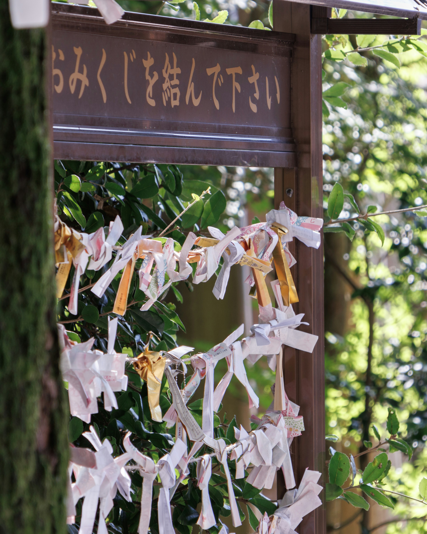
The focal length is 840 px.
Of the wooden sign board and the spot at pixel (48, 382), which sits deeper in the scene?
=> the wooden sign board
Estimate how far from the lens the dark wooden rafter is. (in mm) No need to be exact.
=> 1159 mm
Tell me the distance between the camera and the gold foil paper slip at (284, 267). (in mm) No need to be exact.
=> 1166 mm
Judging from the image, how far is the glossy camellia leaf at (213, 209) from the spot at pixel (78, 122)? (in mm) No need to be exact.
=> 352 mm
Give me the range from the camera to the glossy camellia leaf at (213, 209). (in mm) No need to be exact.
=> 1318 mm
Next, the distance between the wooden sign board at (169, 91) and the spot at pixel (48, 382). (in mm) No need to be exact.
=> 476 mm
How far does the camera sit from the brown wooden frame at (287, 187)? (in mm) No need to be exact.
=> 1207 mm
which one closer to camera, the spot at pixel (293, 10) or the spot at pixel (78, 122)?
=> the spot at pixel (78, 122)
